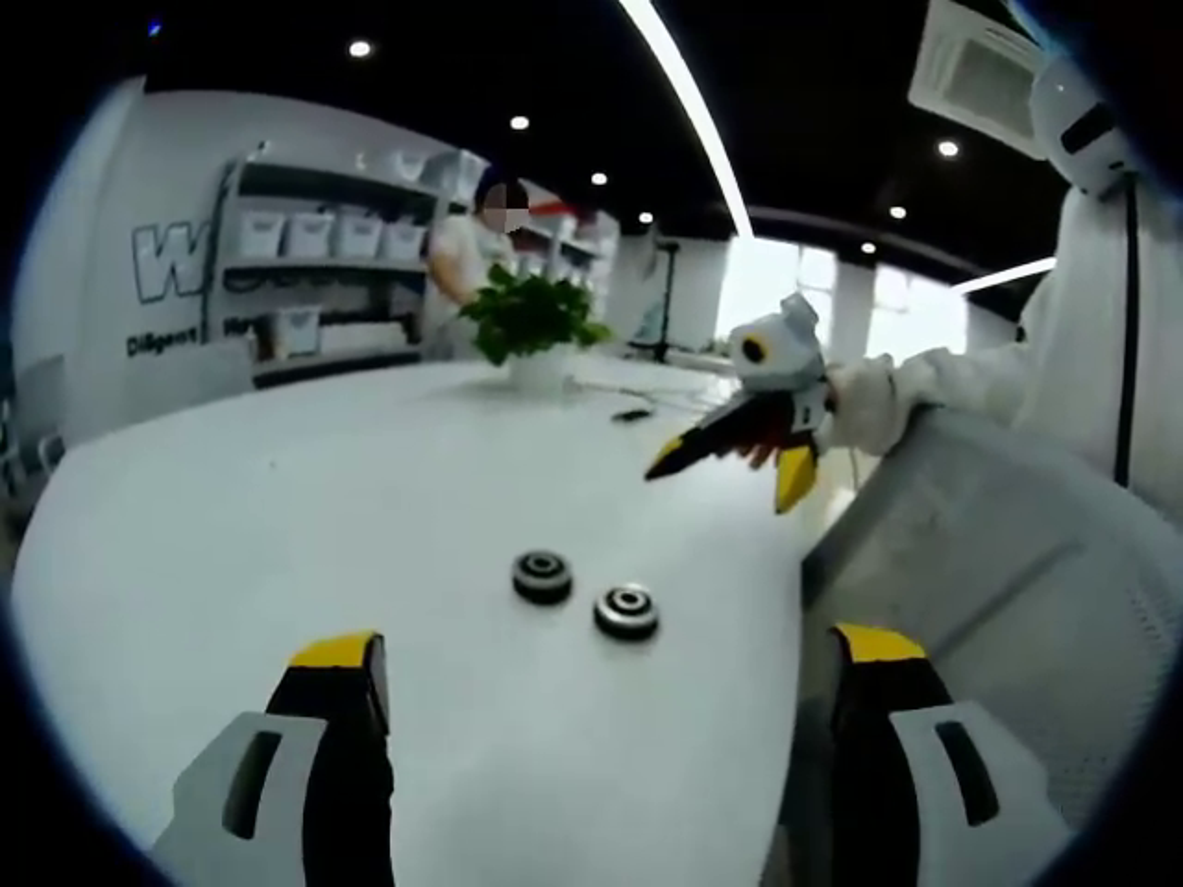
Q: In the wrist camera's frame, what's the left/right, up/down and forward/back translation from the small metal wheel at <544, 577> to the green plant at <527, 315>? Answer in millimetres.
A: 123 mm left, 392 mm up, 564 mm forward
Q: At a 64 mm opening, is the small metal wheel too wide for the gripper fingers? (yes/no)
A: no
